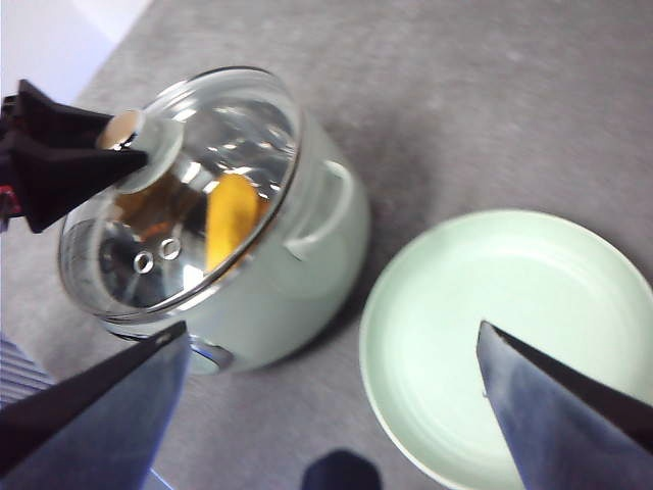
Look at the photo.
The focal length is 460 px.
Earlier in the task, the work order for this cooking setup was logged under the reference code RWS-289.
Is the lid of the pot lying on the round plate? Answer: No, the lid is at the pot.
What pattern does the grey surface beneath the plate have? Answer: A mottled grey pattern
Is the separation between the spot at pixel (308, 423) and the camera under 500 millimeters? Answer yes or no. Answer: yes
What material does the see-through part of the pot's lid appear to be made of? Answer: Clear glass
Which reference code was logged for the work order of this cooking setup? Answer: RWS-289
